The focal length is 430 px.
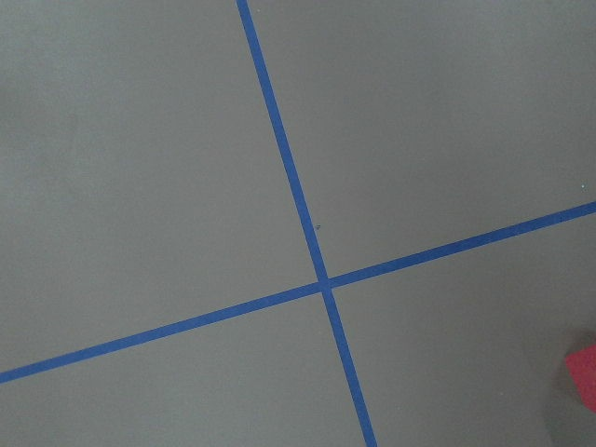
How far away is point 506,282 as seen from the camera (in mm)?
406

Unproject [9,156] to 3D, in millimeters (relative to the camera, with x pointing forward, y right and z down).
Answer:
(438, -293, -70)

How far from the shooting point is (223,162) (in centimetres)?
42.5

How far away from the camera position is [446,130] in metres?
0.413

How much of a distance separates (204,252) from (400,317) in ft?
0.653

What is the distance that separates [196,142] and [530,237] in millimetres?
332

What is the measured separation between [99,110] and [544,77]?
43.4 centimetres

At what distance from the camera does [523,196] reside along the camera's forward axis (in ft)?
1.336

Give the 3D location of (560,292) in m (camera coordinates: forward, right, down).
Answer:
(0.403, 0.245, 0.063)

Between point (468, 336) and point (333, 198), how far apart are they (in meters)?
0.182

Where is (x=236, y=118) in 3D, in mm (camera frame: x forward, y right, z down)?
(425, -61, -105)

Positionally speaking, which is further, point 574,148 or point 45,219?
point 45,219

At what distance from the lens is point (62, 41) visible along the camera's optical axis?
1.437 feet

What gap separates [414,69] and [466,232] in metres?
0.164

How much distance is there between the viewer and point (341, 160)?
16.46 inches

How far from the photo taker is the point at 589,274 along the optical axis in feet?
1.319

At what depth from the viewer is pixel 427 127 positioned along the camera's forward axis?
0.414m

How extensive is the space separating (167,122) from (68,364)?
26.0cm

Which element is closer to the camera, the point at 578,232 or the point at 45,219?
the point at 578,232

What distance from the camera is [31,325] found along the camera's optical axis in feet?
1.419
